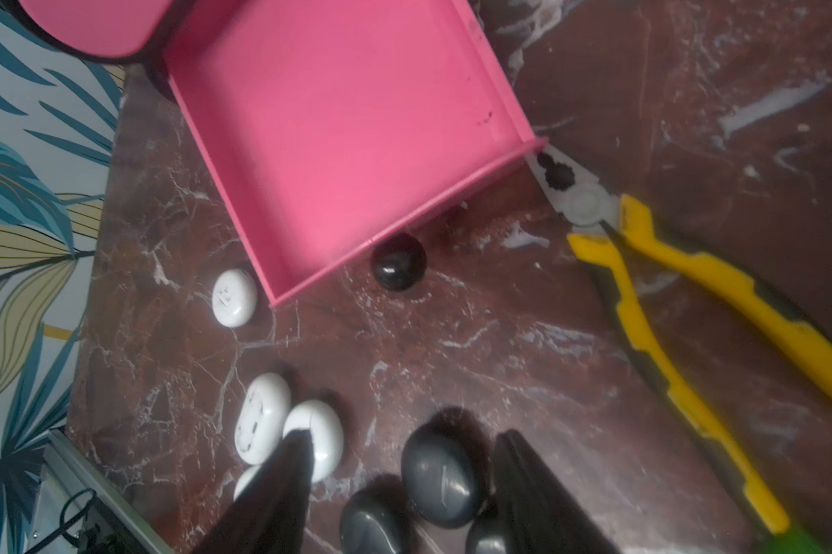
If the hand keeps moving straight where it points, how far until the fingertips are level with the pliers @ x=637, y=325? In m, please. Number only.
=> 0.058
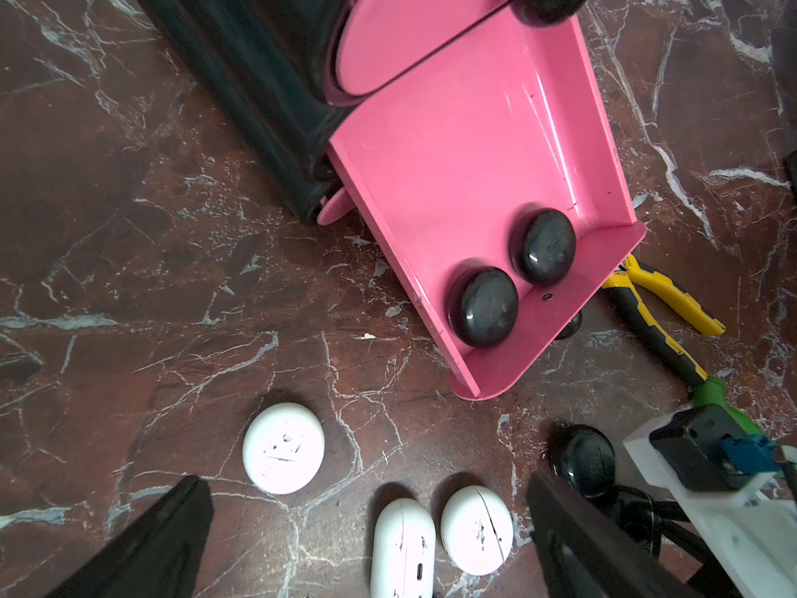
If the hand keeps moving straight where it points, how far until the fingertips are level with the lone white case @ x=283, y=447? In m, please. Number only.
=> 0.079
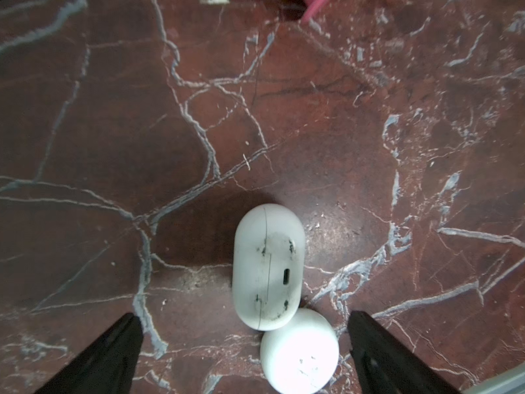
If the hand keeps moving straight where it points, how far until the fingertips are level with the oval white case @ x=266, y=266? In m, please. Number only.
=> 0.024
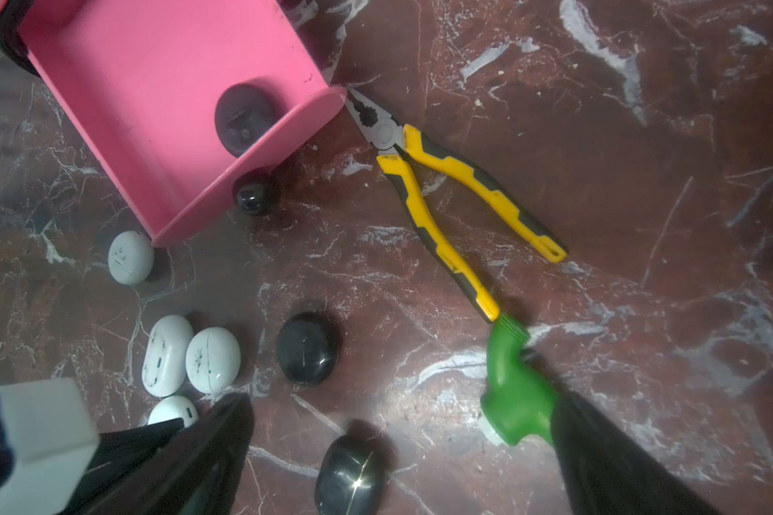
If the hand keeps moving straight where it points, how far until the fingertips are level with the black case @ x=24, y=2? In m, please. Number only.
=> 0.175
